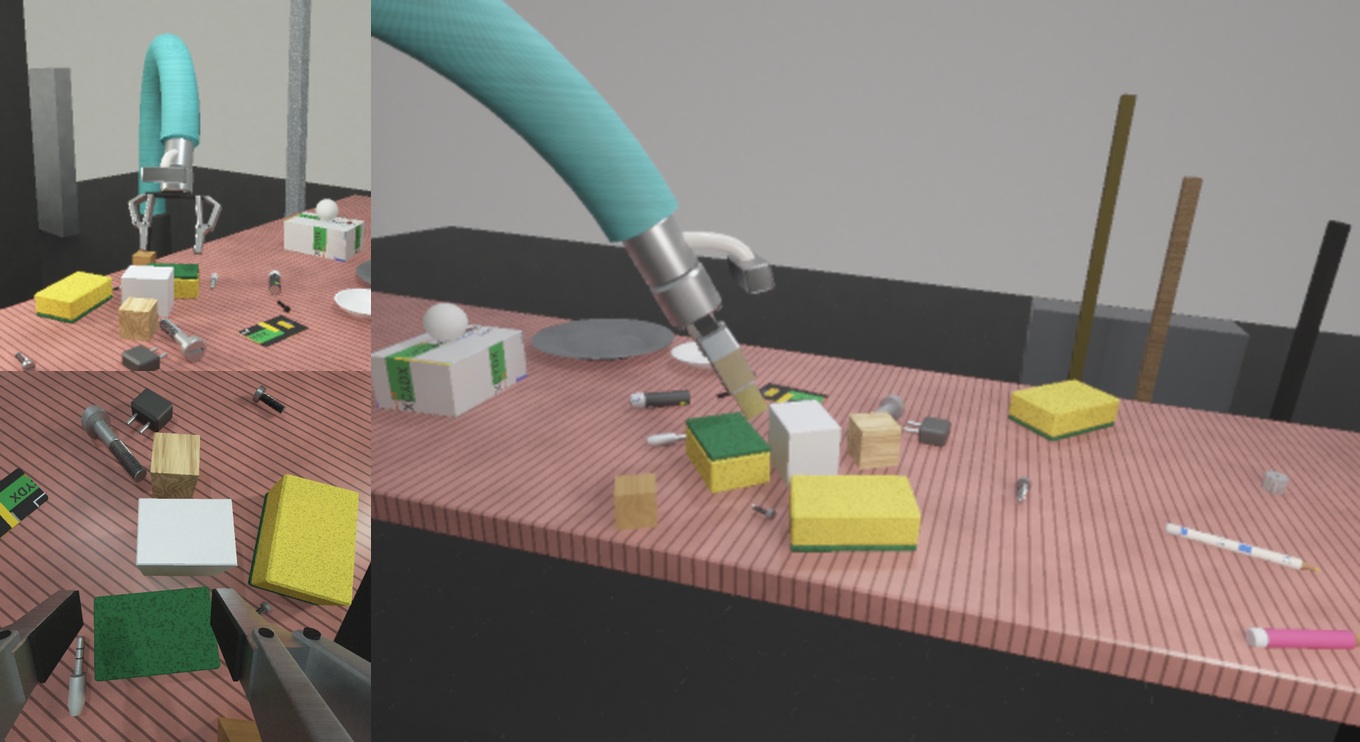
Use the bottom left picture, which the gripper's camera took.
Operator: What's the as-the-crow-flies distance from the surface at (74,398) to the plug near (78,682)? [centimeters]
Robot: I'd say 31.1 cm.
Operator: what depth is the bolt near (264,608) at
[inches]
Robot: 7.1 in.
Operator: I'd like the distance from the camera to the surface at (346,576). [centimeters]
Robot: Somewhere near 16.7 cm.
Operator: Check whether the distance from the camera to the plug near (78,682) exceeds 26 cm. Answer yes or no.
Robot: No.
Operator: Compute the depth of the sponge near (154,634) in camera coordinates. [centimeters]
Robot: Close to 13.3 cm.
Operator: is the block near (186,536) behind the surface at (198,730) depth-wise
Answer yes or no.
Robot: No.
